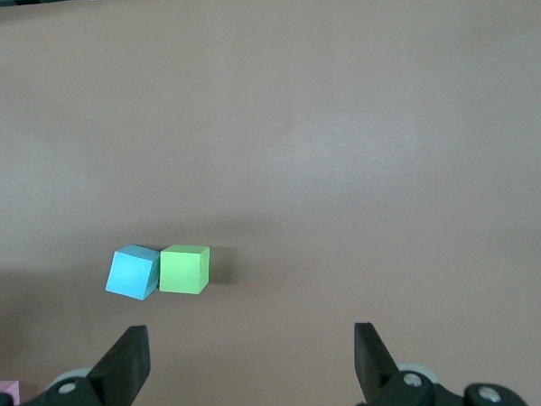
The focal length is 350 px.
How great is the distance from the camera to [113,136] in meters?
0.569

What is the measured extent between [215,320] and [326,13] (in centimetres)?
53.0

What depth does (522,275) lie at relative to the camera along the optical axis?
563 millimetres

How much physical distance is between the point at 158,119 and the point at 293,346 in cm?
43.5

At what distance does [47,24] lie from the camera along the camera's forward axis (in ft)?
1.848

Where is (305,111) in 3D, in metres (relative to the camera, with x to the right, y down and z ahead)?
(0.057, -0.147, 0.559)

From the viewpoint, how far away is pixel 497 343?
57.0 cm

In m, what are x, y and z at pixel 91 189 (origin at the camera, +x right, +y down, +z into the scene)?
(-0.293, -0.023, 0.575)

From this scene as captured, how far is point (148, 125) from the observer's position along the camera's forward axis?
56.7cm

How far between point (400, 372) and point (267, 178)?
1.528ft

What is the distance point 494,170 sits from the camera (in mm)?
555

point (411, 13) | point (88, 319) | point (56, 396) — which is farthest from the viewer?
point (88, 319)

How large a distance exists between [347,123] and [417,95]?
0.121 meters

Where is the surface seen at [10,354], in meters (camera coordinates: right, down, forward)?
(-0.438, 0.255, 0.591)

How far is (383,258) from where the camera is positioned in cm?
56.8

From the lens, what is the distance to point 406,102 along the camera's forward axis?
55.3 cm

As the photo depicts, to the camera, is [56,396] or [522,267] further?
[522,267]

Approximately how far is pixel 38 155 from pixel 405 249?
2.034 ft

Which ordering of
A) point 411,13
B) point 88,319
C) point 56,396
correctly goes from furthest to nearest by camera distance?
point 88,319 → point 411,13 → point 56,396

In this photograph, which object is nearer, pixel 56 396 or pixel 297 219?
pixel 56 396

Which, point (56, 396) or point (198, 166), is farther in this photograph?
point (198, 166)

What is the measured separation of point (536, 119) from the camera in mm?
549

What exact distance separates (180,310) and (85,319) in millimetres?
161
